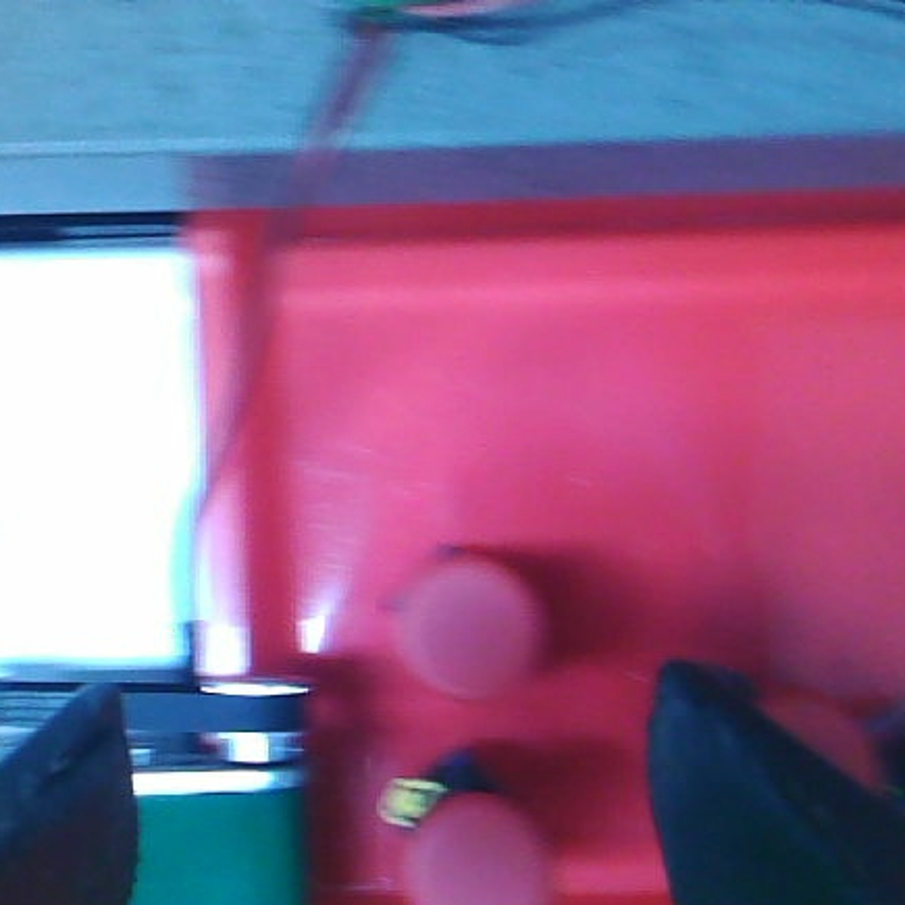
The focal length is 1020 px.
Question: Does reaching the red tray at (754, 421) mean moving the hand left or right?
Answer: Right.

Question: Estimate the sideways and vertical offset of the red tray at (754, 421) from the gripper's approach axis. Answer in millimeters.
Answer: Right 117mm / down 30mm.

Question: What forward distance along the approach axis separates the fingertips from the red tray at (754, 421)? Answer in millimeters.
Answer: 223mm.

